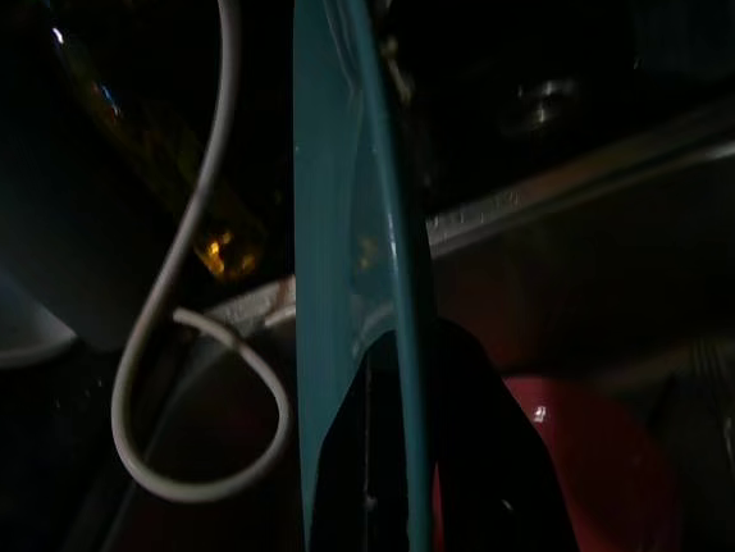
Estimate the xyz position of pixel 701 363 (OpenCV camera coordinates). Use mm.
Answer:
(280, 73, 422)

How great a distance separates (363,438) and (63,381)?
485mm

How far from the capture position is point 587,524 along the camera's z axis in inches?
14.02

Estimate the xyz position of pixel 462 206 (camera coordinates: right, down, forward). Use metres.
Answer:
(0.077, -0.056, 0.405)

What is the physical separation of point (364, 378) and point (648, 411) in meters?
0.428

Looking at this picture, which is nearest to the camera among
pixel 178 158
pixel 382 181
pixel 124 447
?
pixel 382 181

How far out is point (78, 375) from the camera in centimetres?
45.8

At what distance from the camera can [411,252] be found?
68 millimetres

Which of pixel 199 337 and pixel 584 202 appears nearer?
pixel 584 202

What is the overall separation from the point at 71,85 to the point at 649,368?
522mm

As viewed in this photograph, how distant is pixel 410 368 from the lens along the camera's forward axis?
6.8 centimetres

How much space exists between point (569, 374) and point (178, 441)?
33.9 centimetres

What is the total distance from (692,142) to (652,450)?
0.220m

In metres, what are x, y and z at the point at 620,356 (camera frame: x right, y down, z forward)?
(0.226, 0.072, 0.451)

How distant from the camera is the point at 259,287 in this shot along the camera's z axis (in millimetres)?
459

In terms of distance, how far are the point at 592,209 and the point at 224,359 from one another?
0.317 m

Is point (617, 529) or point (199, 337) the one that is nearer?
point (617, 529)

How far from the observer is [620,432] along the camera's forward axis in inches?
15.08

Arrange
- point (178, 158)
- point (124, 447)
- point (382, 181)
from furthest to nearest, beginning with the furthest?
point (178, 158) > point (124, 447) > point (382, 181)

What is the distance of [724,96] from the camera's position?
0.350 metres

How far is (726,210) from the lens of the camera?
1.163ft

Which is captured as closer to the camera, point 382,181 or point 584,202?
point 382,181

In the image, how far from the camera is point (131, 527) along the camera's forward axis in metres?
0.342
